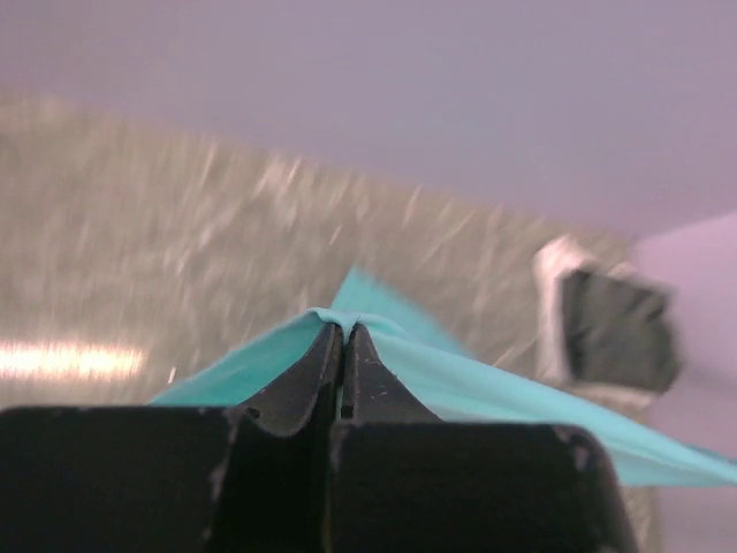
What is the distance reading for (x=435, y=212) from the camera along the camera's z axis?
0.660 meters

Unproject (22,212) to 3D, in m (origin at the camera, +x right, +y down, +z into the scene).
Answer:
(-0.334, -0.065, 0.432)

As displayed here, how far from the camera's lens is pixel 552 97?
0.452 metres

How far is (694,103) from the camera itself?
45.6 centimetres

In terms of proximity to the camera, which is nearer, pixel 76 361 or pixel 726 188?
pixel 76 361

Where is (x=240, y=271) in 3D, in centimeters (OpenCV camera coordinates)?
(-14.5, -0.9, 51.6)

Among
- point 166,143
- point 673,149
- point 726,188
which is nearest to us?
point 166,143

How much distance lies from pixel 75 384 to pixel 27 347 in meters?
0.054

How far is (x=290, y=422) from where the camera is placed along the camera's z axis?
7.0 centimetres

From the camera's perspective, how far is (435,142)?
54.2 cm

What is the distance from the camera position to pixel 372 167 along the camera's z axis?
23.77 inches

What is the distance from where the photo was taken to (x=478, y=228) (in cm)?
69.2

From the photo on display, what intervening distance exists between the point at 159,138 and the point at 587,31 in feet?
1.442

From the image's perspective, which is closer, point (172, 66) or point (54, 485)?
point (54, 485)

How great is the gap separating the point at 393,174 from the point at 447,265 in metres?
0.151

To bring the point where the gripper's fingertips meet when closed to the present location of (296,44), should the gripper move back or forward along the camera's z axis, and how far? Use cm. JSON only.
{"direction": "forward", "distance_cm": 23.9}

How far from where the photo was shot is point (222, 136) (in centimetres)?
53.2

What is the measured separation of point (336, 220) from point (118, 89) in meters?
0.277

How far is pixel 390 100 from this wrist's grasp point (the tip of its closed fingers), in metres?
0.375

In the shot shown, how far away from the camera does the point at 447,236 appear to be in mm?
661

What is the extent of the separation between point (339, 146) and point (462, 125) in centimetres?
15.0

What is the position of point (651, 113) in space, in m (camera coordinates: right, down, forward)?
(0.303, -0.177, 0.476)

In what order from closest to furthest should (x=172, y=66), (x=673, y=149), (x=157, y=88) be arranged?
(x=172, y=66)
(x=157, y=88)
(x=673, y=149)

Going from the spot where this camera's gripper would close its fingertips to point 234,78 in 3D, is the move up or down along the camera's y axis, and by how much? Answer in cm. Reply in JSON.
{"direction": "up", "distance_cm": 21.2}

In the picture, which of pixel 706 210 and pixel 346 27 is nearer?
pixel 346 27

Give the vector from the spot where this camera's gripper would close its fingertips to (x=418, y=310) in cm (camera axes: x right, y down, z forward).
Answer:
(7.6, 2.4, 46.4)

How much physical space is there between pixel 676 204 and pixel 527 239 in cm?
23.6
